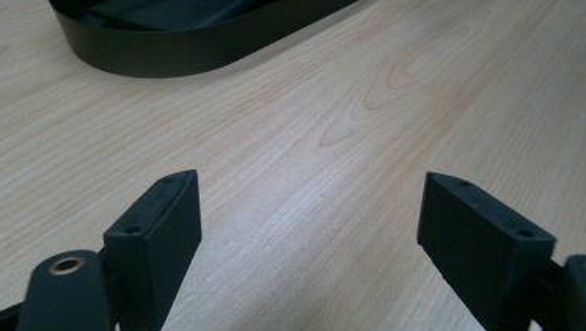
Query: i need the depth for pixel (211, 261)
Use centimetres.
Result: 13.7cm.
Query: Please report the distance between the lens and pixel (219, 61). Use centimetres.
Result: 22.8cm.
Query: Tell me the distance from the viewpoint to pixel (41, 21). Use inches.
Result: 10.2in.
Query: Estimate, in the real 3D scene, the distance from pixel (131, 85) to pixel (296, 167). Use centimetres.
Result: 12.1cm.
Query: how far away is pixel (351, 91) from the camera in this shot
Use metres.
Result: 0.223m.
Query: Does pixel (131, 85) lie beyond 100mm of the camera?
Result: Yes.
